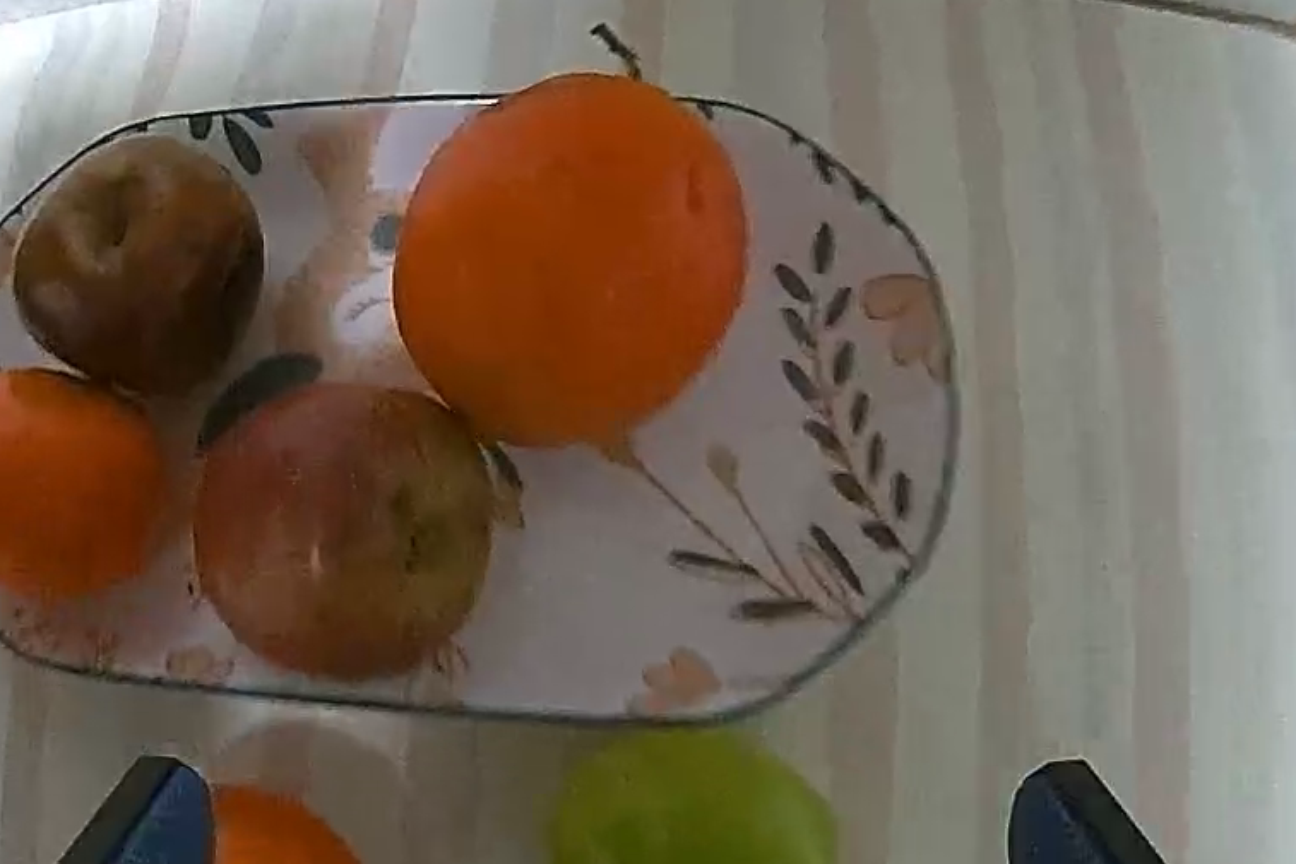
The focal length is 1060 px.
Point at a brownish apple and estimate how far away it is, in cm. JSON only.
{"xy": [343, 508], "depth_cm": 20.6}
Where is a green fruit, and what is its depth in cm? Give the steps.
Position in the image: (685, 840)
Endpoints: (552, 858), (836, 858)
Size in the image = 836 - 552 = 284 px
True size: about 5.9 cm
Distance = focal length * true size / size in the image = 1060 * 5.9 / 284 = 22.0 cm
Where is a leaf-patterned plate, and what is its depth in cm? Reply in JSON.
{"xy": [685, 570], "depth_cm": 25.6}
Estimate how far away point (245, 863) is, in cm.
20.8
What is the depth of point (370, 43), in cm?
31.1
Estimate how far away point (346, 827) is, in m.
0.253
